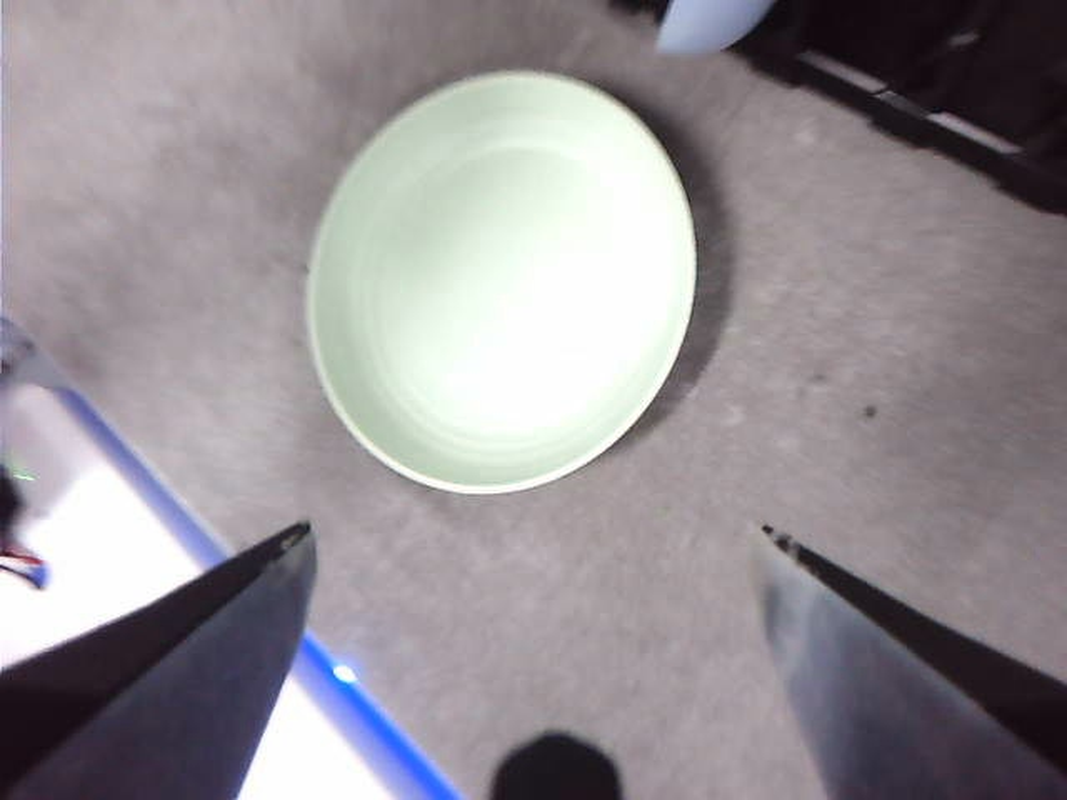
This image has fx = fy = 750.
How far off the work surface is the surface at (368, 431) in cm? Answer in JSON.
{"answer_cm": 2.2}
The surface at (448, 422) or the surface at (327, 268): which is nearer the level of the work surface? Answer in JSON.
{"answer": "surface at (448, 422)"}
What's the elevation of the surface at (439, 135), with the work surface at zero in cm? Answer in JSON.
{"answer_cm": 1.9}
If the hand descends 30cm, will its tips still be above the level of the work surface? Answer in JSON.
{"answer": false}
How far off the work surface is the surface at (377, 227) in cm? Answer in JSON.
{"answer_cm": 1.7}
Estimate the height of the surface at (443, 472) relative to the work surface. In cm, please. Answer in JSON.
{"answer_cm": 1.8}
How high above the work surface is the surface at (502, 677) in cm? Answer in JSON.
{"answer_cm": 0.0}
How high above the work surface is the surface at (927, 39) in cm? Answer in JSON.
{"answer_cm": 1.5}
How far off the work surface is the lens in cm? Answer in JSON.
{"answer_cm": 33.7}
